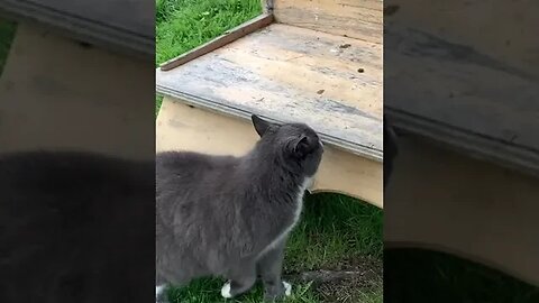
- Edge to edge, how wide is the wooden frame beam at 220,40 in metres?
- 0.02 m.
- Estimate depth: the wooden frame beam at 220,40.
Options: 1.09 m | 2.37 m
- 2.37 m
